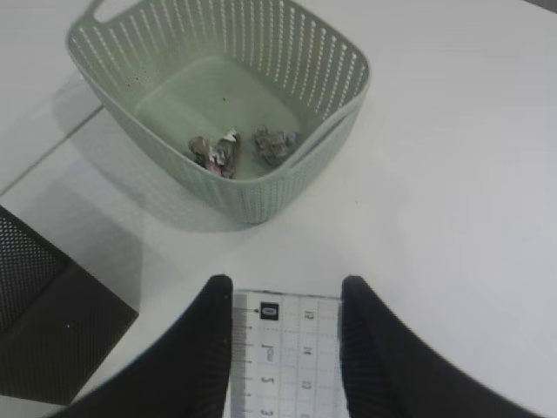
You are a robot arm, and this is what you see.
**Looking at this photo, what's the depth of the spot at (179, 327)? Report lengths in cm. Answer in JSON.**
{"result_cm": 9.0}

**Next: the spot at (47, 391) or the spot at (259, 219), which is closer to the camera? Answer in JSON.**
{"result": "spot at (47, 391)"}

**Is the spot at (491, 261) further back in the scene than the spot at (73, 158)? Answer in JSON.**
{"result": false}

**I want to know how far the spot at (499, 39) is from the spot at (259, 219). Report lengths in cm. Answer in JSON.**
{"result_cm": 32.2}

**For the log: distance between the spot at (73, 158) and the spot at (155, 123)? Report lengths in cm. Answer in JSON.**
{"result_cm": 7.6}

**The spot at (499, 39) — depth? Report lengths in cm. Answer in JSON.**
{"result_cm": 44.3}

